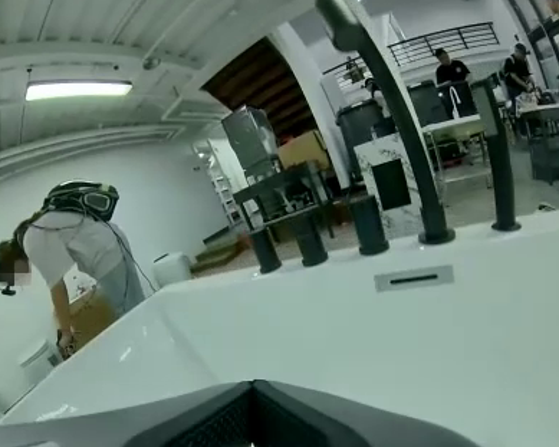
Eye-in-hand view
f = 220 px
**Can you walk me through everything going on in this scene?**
A glossy white tub-like basin with black fixtures along its rim fills the foreground, with part of a dark gripper at the bottom edge. On the left, someone in a light shirt wearing a dark backpack-like device bends over near a cardboard box. Behind the basin is an open indoor space with tables, wooden steps and other people in dark clothes.

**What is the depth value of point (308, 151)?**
271 cm

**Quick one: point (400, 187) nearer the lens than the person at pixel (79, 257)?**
no

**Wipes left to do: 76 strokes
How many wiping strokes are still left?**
There are 76 strokes left.

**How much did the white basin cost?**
Can't tell from the photo.

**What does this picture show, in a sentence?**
It shows a shiny white basin with black fixtures in a large indoor room where several people are busy around it.

